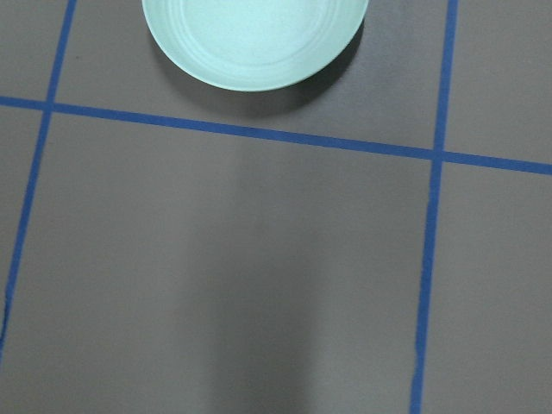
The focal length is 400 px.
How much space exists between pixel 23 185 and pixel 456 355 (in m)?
0.464

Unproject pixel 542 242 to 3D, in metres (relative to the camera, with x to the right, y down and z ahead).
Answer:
(0.247, 0.035, 0.369)

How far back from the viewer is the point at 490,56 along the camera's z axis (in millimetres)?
394

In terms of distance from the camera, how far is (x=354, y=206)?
15.24 inches

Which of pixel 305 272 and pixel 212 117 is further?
pixel 212 117

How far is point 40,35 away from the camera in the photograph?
439 millimetres

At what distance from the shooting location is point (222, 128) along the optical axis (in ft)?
1.340

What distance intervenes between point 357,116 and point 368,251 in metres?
0.134

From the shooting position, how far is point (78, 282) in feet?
1.324

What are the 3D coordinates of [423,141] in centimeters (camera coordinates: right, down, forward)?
(14.4, -6.2, 38.9)

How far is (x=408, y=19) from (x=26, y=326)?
1.640 feet

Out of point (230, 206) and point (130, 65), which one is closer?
point (230, 206)

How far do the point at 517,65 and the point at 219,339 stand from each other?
1.298ft

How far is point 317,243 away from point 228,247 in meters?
0.088

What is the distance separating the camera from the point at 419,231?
14.92 inches

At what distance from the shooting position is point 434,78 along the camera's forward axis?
0.396 metres

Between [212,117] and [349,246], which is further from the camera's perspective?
[212,117]

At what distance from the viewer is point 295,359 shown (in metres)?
0.375

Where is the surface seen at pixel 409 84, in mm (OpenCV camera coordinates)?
(133, -121, 397)

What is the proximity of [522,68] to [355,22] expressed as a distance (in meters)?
0.171

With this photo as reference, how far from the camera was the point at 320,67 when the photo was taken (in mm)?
380
